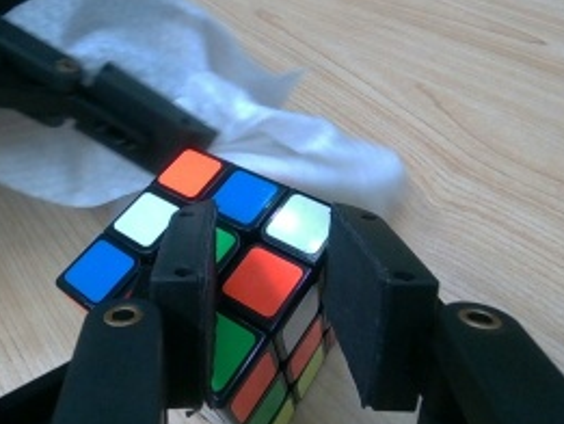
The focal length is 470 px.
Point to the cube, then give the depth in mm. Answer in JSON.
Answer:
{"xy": [245, 277], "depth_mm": 93}

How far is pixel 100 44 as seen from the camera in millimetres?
135

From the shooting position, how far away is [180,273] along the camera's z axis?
0.236 ft

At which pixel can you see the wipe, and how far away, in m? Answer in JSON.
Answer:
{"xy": [202, 83], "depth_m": 0.146}

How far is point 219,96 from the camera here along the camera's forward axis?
145 mm

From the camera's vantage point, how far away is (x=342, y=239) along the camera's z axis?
0.089m

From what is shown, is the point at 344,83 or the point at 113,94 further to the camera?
the point at 344,83

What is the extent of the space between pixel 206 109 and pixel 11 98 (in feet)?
0.180

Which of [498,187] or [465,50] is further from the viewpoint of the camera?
[465,50]

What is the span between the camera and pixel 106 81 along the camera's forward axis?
129mm

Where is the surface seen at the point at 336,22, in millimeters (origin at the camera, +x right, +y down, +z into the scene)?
(29, -105, 268)

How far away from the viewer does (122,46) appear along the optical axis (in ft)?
0.453

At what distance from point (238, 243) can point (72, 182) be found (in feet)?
0.279

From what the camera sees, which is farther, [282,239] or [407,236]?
[407,236]

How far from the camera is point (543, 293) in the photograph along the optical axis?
0.158 meters

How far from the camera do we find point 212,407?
8.2 centimetres

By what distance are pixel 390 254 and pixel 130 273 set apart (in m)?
0.053

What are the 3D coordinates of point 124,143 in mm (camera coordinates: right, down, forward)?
(-48, -20, 137)

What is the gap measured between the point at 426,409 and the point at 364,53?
0.205 metres
